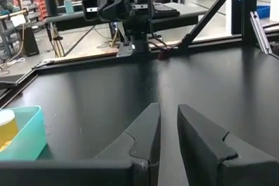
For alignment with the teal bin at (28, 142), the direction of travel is left.
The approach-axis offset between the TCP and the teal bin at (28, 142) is 18.6 cm.
